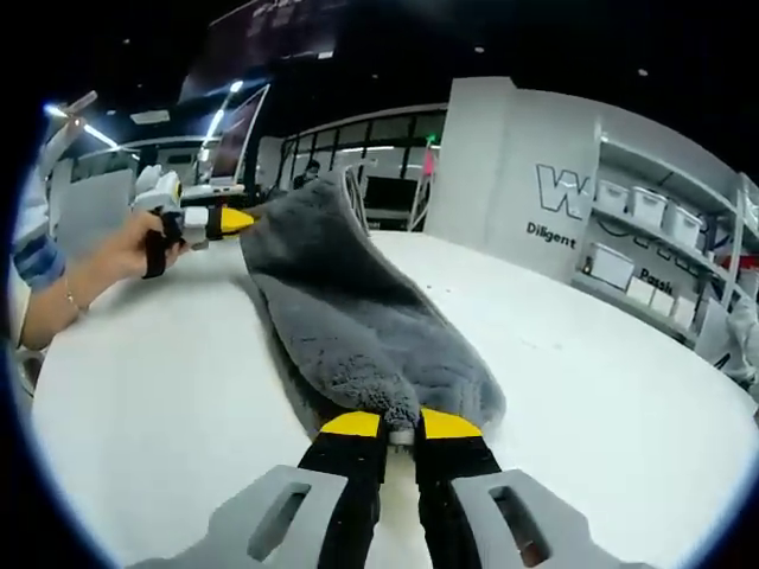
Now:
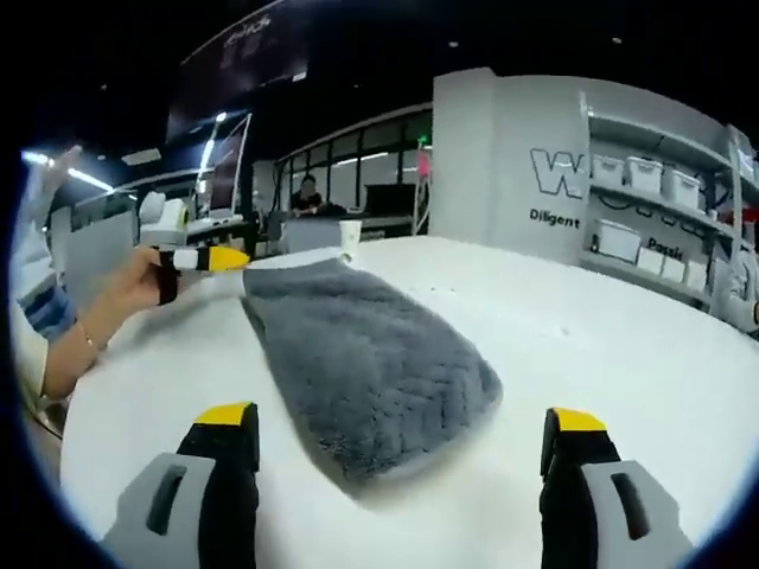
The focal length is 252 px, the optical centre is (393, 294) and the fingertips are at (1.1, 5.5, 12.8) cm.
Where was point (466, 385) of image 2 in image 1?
[465, 397]
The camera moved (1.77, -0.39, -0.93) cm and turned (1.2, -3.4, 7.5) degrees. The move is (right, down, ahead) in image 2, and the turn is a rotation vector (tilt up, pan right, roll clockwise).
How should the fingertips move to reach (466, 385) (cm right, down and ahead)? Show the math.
Match in image 1: (465, 397)
Lens distortion: small
Corrected for the turn = (465, 397) rotated by (-1.2, 3.4, -7.5) degrees = (496, 394)
Shift in x = 496 - 466 = 30 px
Pixels from centre = 496 - 393 = 103 px
Depth = (focal length × move right - pixels from centre × move ahead) / shift = (252 × 1.77 - 103 × (-0.93)) / 30 = (446.04 - (-95.79)) / 30 = 541.83 / 30 = 18.1 cm
Right of the camera ≈ 5.7 cm
Down from the camera ≈ 7.1 cm
From the fingertips = (right, down, depth) - fingertips = (5.7, 7.1, 18.1) - (1.1, 5.5, 12.8) = (4.6, 1.6, 5.3) cm
Between the fingers? no
